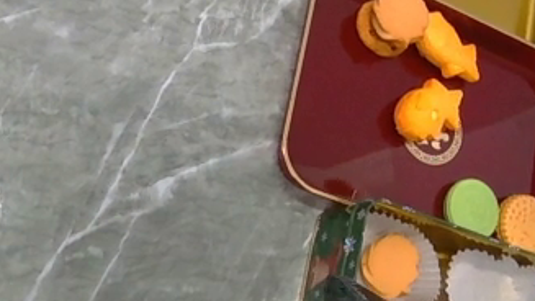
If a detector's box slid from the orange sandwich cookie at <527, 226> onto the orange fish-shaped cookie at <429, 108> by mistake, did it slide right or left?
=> Left.
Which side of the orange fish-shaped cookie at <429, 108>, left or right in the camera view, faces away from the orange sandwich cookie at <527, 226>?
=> Left.
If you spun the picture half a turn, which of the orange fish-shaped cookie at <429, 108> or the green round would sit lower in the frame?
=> The orange fish-shaped cookie.
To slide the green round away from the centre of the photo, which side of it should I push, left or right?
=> Left.
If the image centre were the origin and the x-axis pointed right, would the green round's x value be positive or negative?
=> Positive.
